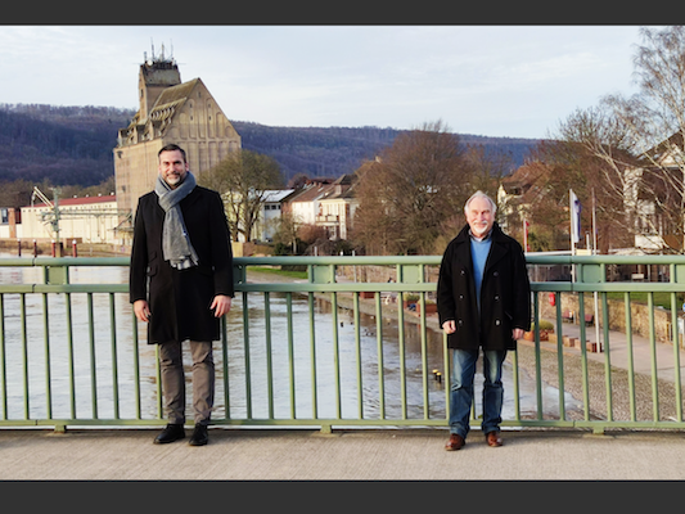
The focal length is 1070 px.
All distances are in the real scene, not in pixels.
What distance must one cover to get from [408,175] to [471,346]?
181 feet

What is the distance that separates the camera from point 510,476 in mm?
5025

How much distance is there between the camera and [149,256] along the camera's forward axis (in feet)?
18.8

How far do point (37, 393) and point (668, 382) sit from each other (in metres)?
19.4

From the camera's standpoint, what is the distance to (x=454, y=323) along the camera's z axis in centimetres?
552

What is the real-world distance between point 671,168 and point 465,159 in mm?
24361

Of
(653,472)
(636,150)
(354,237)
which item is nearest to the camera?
(653,472)

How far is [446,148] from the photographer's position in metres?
61.5

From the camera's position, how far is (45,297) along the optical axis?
6176mm

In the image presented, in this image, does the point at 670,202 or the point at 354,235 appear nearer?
the point at 670,202

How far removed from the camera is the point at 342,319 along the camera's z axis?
61.1 meters

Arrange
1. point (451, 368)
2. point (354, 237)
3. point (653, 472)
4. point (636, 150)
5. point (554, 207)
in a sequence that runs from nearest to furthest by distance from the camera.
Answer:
point (653, 472), point (451, 368), point (636, 150), point (554, 207), point (354, 237)

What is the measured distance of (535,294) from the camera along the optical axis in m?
6.07

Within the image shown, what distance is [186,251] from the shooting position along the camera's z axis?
18.4ft

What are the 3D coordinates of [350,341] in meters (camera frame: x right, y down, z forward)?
(0.30, 3.29, 41.68)

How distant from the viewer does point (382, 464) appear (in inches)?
208

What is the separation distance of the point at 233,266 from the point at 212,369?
1.95 feet

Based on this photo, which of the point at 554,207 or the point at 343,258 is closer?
the point at 343,258

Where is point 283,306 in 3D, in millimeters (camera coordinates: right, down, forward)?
(-3069, 2575, 55651)

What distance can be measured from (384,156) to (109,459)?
5793 cm

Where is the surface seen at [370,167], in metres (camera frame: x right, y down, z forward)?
(1.69, -5.33, 63.64)

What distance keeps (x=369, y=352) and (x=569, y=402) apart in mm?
14301
